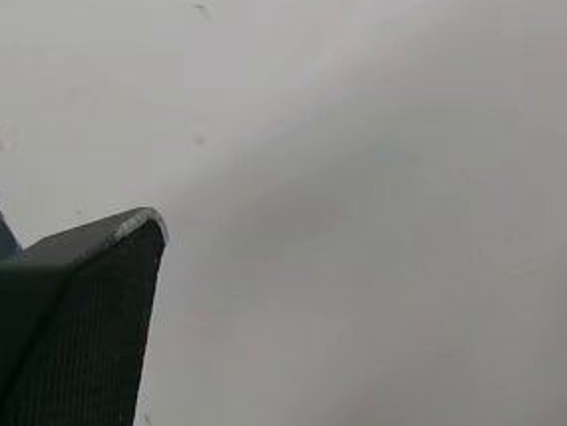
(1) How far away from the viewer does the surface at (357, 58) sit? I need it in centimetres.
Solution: Approximately 16.7 centimetres.
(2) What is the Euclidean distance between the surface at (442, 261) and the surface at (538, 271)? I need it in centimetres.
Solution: Approximately 1.9 centimetres.
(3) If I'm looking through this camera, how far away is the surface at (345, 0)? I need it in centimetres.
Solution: Approximately 17.0 centimetres.
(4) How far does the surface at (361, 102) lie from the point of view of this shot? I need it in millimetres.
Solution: Approximately 166 millimetres.
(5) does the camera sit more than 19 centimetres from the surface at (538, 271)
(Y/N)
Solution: N.
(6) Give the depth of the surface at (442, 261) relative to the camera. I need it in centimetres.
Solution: Approximately 15.6 centimetres.
